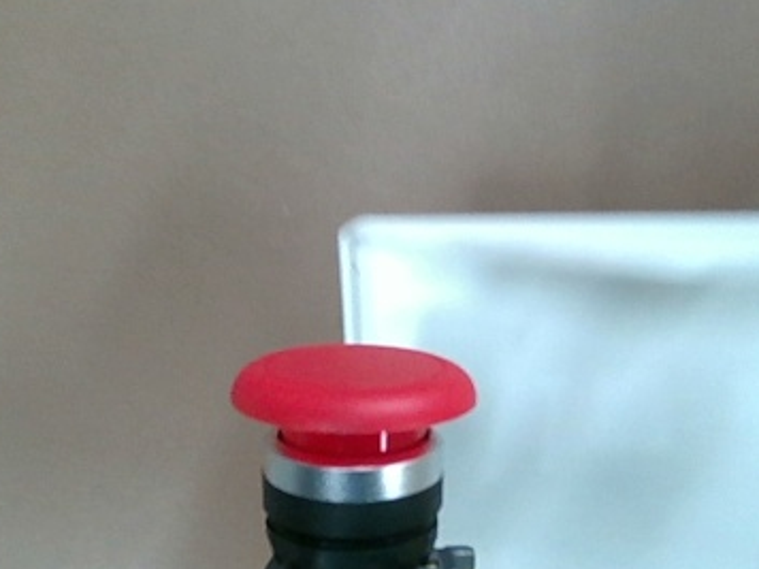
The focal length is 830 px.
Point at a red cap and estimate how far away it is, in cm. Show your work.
Position in the image: (354, 388)
Opposite edges: (233, 404), (474, 404)
Apparent size = 474 - 233 = 241 px
Actual size ~ 3.9 cm
Distance = focal length * actual size / apparent size = 830 * 3.9 / 241 = 13.4 cm
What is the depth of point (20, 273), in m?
0.38
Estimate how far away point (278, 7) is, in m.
0.33
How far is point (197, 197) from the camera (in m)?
0.36
